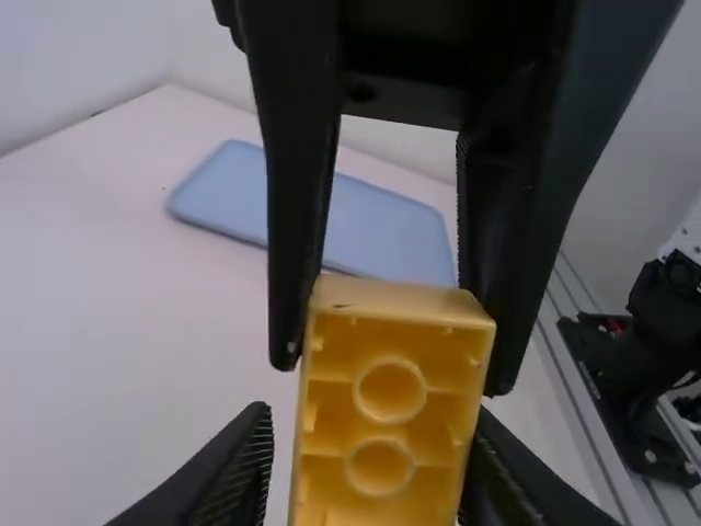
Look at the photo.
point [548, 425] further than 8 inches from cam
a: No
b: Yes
b

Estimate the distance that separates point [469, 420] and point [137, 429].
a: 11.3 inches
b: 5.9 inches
a

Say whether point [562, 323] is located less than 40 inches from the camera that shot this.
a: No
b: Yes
b

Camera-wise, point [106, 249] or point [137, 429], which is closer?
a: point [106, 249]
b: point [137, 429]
b

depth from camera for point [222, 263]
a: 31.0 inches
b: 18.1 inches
b

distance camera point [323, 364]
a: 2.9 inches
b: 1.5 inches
a

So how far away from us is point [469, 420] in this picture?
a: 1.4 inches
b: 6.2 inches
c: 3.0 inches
c

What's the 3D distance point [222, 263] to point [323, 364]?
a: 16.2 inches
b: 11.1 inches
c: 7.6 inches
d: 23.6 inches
a

